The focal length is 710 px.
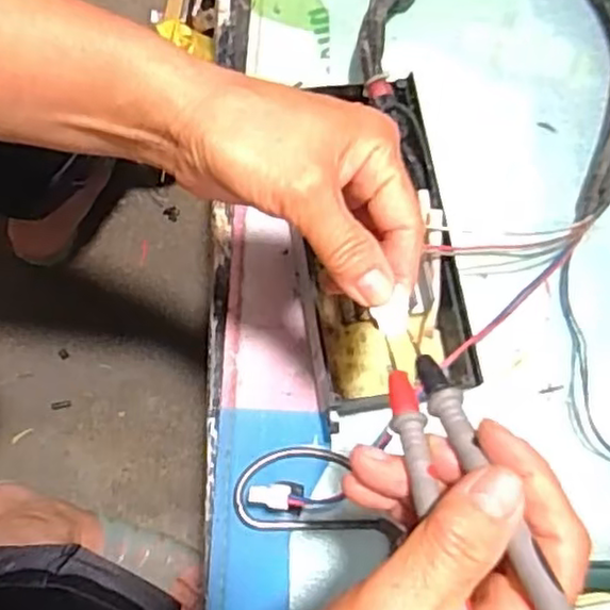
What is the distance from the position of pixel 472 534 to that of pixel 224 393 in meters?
0.265

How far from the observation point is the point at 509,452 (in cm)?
23.0

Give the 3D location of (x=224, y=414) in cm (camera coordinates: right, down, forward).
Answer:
(-5.1, 6.9, 45.2)

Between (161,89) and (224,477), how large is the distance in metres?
0.252

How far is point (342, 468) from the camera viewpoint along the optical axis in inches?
17.42

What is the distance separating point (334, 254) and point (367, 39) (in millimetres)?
236

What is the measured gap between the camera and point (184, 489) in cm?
72.1

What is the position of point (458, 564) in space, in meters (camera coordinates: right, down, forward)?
(0.045, 0.075, 0.208)

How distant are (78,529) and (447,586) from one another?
0.501m

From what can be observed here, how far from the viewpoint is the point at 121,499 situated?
71.2 centimetres

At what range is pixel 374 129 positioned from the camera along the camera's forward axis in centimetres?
29.2

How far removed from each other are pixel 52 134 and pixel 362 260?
146mm

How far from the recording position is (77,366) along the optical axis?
747mm

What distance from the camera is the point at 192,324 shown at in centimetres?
76.7

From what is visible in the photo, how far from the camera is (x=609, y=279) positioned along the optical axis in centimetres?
47.4

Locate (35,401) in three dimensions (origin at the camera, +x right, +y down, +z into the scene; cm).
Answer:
(-27.4, 9.8, 73.7)

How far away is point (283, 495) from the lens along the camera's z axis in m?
0.401

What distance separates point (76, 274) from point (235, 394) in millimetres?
398
